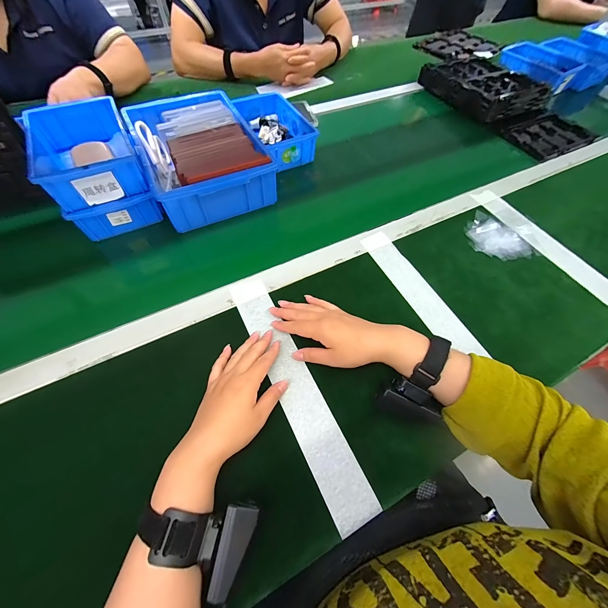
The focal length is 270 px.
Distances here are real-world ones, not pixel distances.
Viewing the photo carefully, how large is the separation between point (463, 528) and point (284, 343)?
264 mm

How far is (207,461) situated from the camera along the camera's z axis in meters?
0.257

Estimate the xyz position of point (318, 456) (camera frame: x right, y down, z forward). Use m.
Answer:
(0.017, 0.173, 0.309)

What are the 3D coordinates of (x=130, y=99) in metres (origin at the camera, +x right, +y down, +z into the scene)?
(-0.456, -0.538, 0.715)

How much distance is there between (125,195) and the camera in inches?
16.86

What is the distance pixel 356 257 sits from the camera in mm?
462

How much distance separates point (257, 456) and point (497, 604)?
22.7cm

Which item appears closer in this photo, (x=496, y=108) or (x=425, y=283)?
(x=425, y=283)

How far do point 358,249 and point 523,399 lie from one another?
299 mm

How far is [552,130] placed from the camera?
698 millimetres

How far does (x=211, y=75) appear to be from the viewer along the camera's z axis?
0.762m

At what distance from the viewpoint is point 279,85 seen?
78.1 centimetres

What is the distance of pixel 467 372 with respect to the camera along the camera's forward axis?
0.303 metres

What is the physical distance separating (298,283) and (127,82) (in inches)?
29.76

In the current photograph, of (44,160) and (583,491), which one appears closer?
(583,491)

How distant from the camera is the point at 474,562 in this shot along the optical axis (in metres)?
0.212

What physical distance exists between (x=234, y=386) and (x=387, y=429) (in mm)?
184

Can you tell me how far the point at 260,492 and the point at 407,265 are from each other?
383mm

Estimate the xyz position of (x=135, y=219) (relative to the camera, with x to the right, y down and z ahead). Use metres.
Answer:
(-0.291, -0.146, 0.471)

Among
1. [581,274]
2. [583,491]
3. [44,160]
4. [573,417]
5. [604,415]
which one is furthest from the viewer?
[604,415]

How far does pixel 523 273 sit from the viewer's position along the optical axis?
0.453 metres

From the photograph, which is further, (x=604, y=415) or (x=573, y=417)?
(x=604, y=415)

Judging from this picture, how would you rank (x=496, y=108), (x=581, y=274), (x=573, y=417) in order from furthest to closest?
(x=496, y=108) > (x=581, y=274) > (x=573, y=417)
